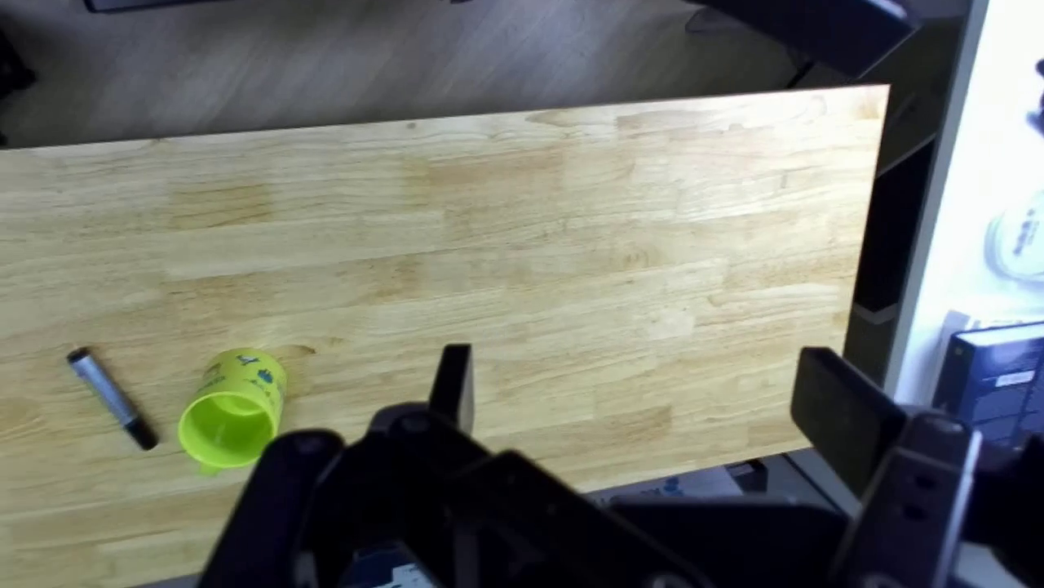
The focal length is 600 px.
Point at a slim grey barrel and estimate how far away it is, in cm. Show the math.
Position in the image: (107, 391)
Opposite edges: (73, 351), (153, 447)
Apparent size = √((153 − 73)² + (447 − 351)²) = 125 px
Actual size ≈ 13.0 cm
Depth = focal length × actual size ÷ apparent size = 600 × 13.0 ÷ 125 = 62.4 cm
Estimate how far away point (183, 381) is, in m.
0.641
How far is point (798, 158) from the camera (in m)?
0.717
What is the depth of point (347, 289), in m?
0.645
